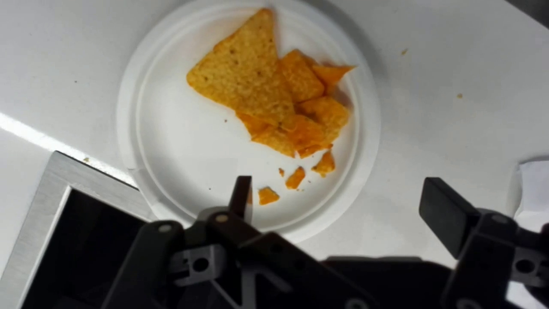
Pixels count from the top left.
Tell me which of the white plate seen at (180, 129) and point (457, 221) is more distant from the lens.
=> The white plate seen at (180, 129), it's more distant.
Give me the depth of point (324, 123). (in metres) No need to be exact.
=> About 0.19 metres.
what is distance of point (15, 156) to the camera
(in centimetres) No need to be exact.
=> The depth is 19 centimetres.
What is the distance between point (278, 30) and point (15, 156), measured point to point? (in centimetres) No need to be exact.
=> That's roughly 18 centimetres.
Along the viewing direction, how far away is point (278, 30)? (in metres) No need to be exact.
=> The camera is 0.17 metres from point (278, 30).
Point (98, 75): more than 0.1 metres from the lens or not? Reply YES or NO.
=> YES.
